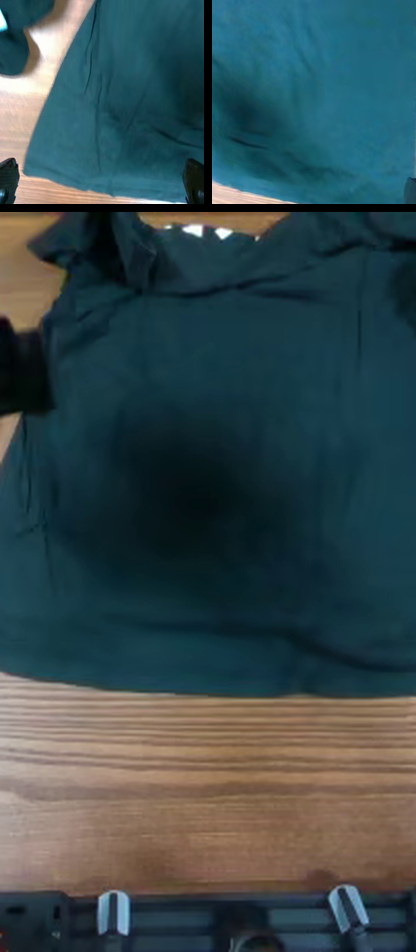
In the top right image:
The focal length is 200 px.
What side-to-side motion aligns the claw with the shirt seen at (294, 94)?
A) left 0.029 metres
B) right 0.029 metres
A
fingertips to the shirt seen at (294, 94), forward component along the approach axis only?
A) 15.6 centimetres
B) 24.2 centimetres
B
